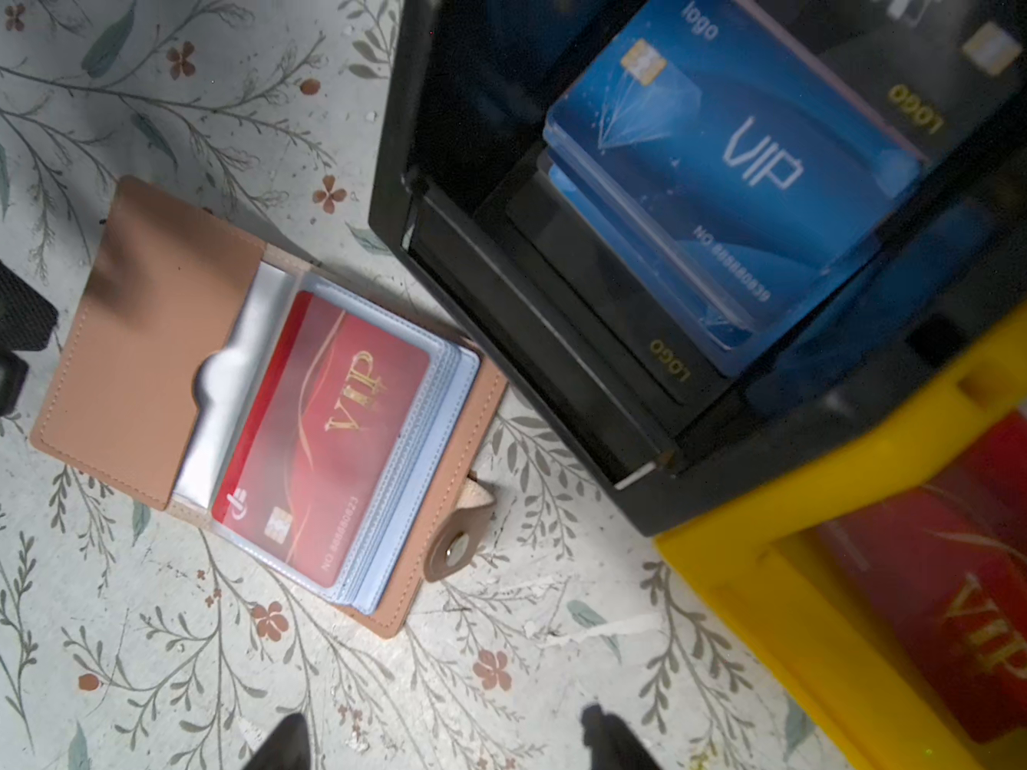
Determine whether the red card at (334, 401) is narrower than 4 centimetres. -> Nope
How long is the red card at (334, 401) in actual size? [centimetres] A rough figure will do. -> Approximately 9 centimetres
What's the range from the camera to the tan booklet-like card holder? [centimetres] A rough figure will do. -> Approximately 19 centimetres
